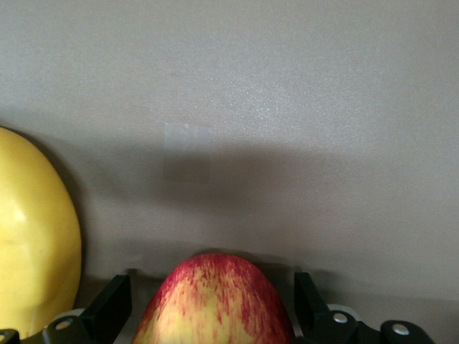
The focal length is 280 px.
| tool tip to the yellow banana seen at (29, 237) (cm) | 10 |
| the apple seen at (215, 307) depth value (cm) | 10 |
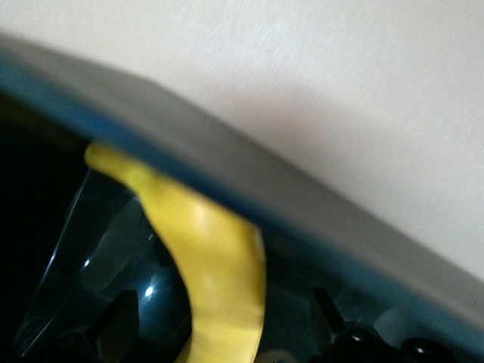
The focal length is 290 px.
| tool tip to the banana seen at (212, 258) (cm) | 5 |
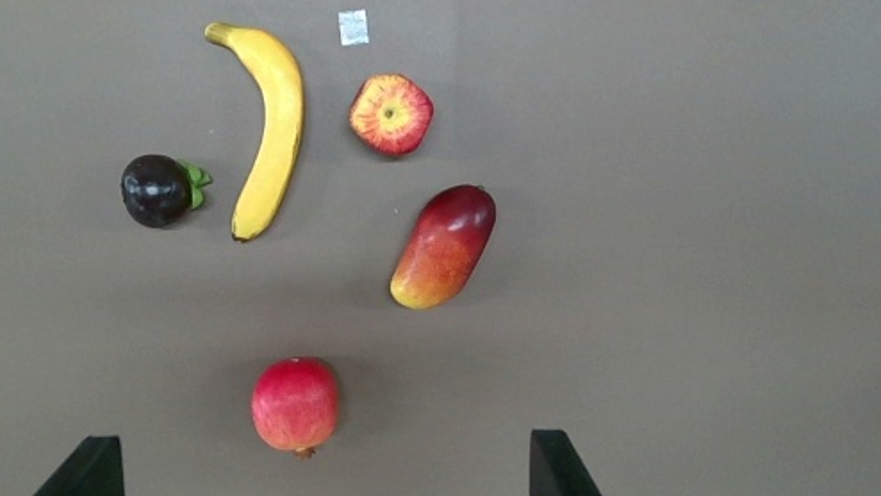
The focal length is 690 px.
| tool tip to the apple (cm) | 42 |
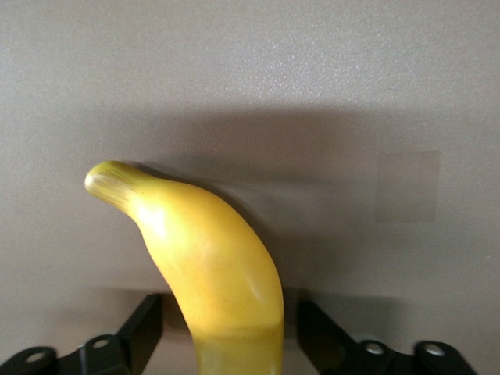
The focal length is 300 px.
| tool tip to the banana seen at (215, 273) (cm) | 7 |
